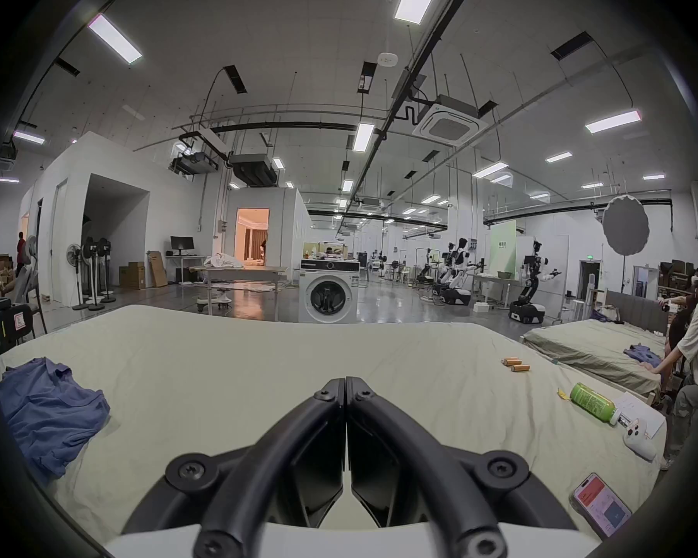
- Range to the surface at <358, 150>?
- 179.9 in
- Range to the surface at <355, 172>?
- 353.6 in
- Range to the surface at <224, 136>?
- 199.4 in
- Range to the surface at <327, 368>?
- 23.0 in
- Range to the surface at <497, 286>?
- 197.8 in
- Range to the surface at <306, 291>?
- 83.6 in
